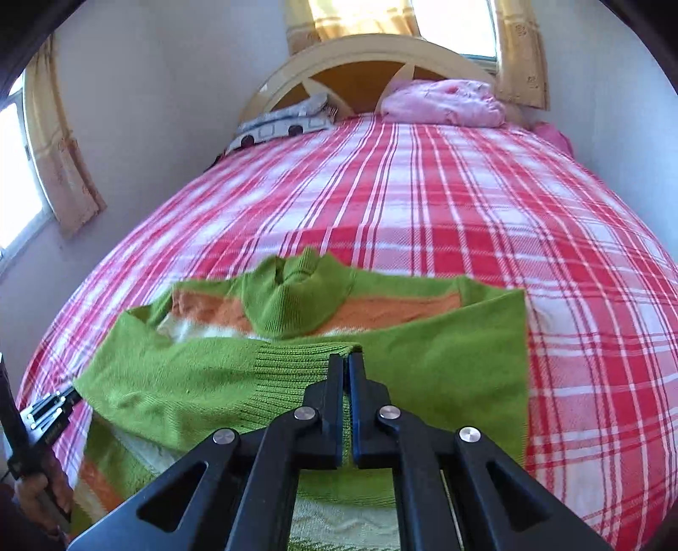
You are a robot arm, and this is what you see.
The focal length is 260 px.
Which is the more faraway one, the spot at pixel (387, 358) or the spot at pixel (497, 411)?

spot at pixel (387, 358)

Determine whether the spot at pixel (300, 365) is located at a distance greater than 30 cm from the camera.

no

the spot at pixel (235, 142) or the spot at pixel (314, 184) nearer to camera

spot at pixel (314, 184)

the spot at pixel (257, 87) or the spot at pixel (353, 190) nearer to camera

spot at pixel (353, 190)

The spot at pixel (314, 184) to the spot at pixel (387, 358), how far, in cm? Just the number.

43.1

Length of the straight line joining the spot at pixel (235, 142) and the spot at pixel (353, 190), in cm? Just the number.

117.6

